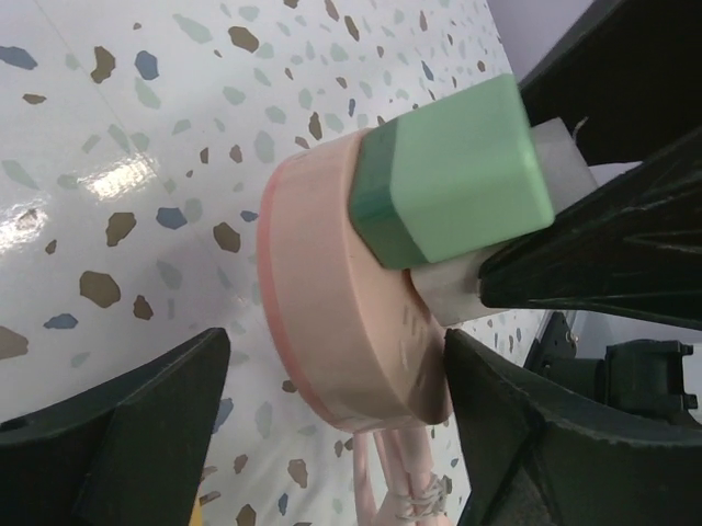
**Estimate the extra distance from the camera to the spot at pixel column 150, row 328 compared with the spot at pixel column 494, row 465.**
11.3 cm

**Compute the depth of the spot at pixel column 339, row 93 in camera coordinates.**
32.5 cm

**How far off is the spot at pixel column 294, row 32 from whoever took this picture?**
30.0 cm

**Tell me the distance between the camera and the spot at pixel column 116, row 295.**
20.0 cm

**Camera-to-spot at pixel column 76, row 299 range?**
18.8 cm

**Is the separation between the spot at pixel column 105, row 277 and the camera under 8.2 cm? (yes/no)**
no

